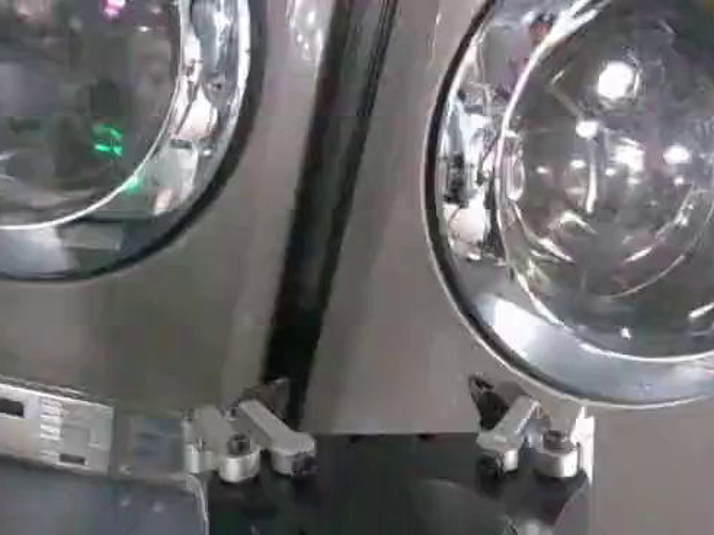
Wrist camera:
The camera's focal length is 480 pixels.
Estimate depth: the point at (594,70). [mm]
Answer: 548 millimetres, roughly.
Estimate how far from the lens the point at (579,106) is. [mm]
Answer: Approximately 564 millimetres.
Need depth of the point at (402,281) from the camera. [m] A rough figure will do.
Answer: Maybe 0.63 metres.
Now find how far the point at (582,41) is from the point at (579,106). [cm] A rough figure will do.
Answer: Best guess: 7 centimetres.
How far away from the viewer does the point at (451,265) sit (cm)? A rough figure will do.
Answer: 59 centimetres.
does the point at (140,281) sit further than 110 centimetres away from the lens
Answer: no
